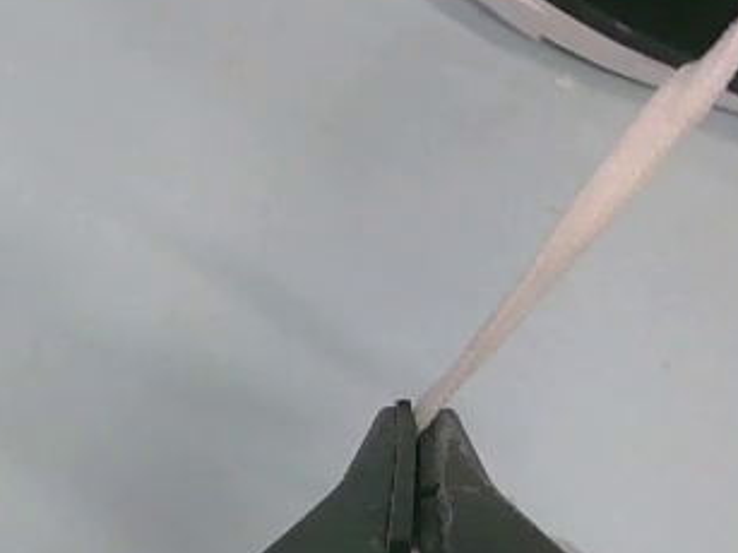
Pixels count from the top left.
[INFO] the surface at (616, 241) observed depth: 24.8 cm
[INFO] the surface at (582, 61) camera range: 24.7 cm
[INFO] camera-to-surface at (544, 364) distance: 25.4 cm
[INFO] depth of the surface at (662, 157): 24.1 cm
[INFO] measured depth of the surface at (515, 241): 25.4 cm
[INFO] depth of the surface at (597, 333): 25.0 cm
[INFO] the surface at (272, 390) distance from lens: 27.2 cm
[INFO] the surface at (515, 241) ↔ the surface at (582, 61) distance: 5.1 cm
